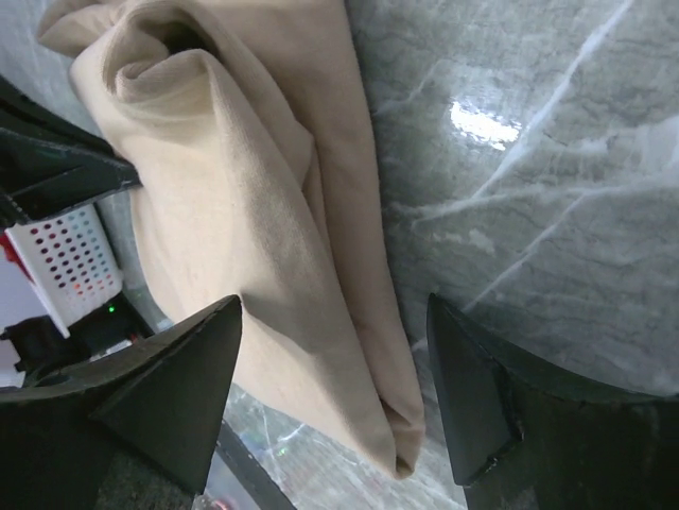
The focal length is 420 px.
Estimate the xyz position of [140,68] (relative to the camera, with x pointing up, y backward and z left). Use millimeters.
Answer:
(54, -121, 61)

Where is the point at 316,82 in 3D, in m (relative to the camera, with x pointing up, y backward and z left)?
(0.053, -0.130, 0.010)

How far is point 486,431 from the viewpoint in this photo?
8.4cm

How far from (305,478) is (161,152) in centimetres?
28.6

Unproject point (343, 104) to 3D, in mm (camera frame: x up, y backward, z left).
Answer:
(46, -129, 2)

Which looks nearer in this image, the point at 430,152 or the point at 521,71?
the point at 521,71

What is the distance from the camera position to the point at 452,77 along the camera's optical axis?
109 mm

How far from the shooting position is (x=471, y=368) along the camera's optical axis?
9.4 cm

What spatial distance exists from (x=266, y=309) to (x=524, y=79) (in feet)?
0.351

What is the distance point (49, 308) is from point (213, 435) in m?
0.441

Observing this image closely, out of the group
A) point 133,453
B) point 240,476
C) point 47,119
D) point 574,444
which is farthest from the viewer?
point 240,476

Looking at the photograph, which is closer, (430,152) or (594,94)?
(594,94)

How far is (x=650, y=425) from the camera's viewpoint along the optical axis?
43mm

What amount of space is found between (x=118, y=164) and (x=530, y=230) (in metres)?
0.261

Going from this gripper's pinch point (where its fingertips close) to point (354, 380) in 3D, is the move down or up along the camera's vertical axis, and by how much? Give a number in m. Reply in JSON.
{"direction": "down", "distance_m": 0.027}

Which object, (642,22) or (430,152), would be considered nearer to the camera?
(642,22)

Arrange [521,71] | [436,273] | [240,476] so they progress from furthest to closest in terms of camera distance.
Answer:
[240,476]
[436,273]
[521,71]

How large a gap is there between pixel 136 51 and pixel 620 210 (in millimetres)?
136

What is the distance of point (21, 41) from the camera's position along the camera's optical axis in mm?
408

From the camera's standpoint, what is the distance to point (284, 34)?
12.7 centimetres

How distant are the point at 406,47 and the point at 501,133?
0.036 m

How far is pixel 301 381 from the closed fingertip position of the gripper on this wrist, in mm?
35

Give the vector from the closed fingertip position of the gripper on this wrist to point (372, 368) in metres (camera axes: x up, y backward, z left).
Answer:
(-0.026, -0.012, -0.015)

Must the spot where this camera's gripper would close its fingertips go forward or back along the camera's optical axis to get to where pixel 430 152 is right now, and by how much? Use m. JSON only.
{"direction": "back", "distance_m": 0.025}

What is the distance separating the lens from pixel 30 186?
263 millimetres

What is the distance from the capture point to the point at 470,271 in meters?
0.132

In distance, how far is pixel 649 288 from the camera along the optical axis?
97 mm
